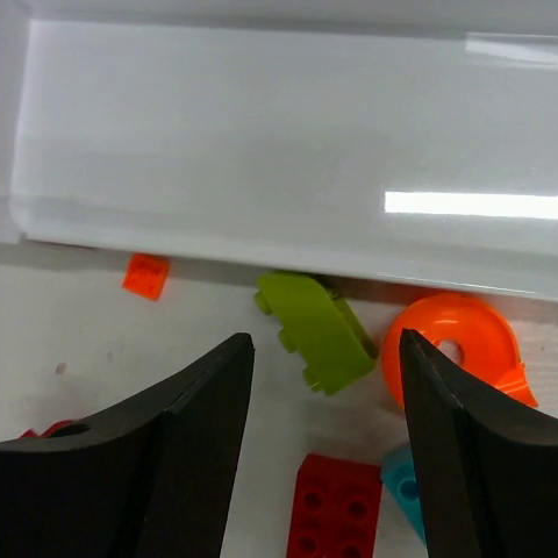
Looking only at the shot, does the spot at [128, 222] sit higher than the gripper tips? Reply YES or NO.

YES.

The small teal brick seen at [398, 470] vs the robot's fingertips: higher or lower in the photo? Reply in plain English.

In the photo, the small teal brick seen at [398, 470] appears lower than the robot's fingertips.

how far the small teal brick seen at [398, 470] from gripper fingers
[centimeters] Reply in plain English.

From the fingertips, the distance to the small teal brick seen at [398, 470] comes to 5.9 cm.

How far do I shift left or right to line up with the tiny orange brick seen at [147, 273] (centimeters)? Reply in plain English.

The side-to-side move that centers the gripper on the tiny orange brick seen at [147, 273] is 7.7 cm left.

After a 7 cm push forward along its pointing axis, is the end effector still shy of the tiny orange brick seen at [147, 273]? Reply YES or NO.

NO

